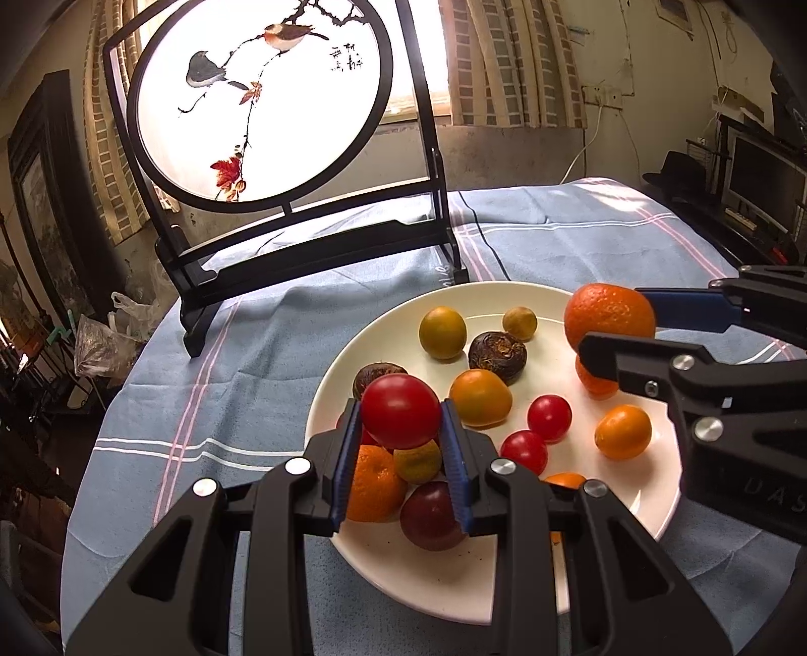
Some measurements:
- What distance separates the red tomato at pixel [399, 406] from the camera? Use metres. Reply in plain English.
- It's roughly 0.107 m from the lens.
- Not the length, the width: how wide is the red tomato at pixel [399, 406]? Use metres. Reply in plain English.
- About 0.029 m.
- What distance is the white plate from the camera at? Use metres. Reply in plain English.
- About 0.120 m.
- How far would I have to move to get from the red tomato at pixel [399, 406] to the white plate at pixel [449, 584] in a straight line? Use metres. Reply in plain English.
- Straight line: 0.109 m.
